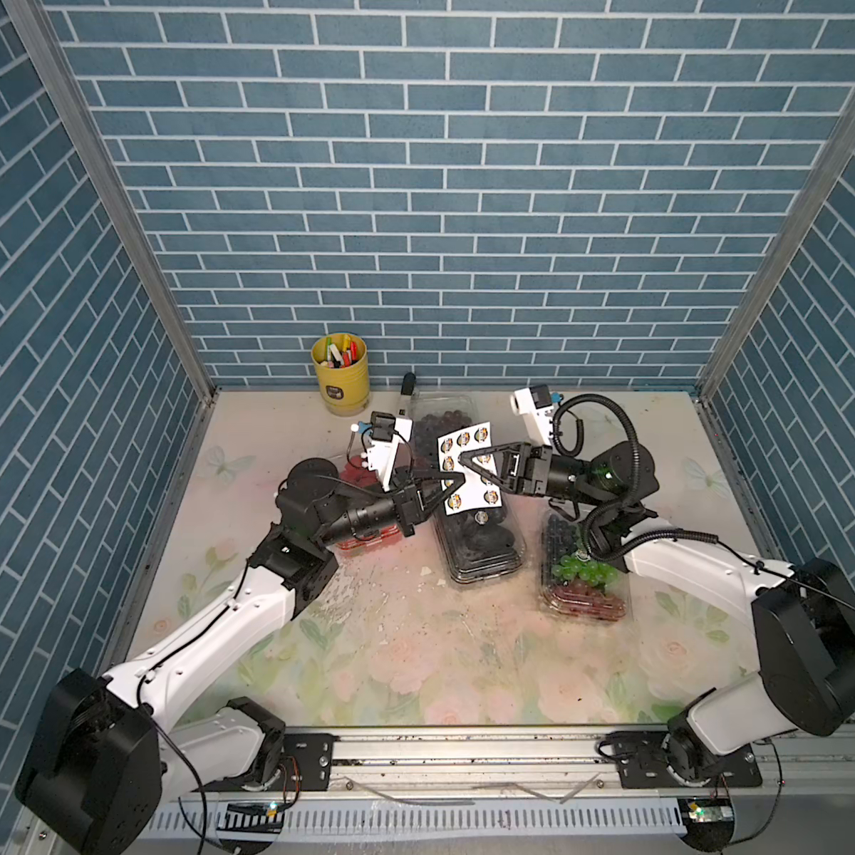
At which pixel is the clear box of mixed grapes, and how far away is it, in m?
(571, 583), 0.877 m
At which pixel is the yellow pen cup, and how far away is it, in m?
(340, 359), 1.104 m
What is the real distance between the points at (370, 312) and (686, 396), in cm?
76.4
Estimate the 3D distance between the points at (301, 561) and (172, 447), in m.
0.692
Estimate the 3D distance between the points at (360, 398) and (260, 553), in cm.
60.2
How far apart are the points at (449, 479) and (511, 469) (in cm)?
8.0
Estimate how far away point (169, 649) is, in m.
0.463
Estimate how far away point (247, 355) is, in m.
1.198
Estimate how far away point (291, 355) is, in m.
1.195
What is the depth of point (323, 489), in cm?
56.2
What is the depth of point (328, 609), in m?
0.899
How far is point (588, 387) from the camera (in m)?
1.283
